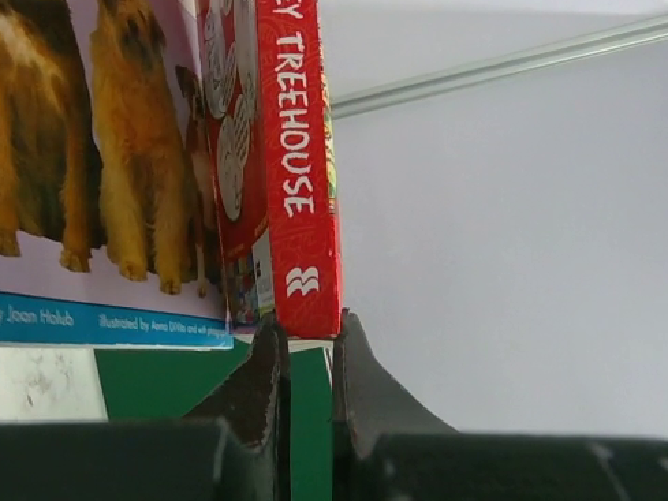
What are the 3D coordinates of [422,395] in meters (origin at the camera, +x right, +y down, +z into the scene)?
(0.143, 0.233, 0.864)

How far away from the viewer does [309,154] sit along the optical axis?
12.9cm

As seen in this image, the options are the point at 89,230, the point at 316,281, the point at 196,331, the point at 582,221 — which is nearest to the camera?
the point at 316,281

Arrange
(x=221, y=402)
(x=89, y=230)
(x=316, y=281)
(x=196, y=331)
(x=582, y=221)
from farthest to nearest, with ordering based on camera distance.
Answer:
(x=582, y=221), (x=196, y=331), (x=89, y=230), (x=316, y=281), (x=221, y=402)

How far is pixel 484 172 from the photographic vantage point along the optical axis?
0.84m

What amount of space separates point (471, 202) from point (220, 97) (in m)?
0.69

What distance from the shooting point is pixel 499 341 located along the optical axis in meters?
0.84

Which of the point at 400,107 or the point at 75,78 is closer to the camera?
the point at 75,78

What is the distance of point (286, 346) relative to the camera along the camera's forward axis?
112 millimetres

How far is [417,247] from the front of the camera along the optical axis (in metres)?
0.86

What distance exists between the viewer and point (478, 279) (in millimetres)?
846

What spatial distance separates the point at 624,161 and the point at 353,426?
2.840 feet

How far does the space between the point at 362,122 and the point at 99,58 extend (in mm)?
721

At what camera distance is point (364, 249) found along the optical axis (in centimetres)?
87.8

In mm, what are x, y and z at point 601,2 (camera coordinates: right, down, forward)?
(344, -320, 692)

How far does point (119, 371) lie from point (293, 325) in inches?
26.43

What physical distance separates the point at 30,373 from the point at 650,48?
3.107 ft

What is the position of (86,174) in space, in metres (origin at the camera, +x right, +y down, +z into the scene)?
(-0.075, -0.023, 0.160)

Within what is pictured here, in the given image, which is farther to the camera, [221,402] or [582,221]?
[582,221]

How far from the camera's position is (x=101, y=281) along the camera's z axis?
0.515ft

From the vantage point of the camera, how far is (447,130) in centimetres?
84.9

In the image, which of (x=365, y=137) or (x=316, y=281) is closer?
(x=316, y=281)

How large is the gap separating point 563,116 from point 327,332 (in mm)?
812
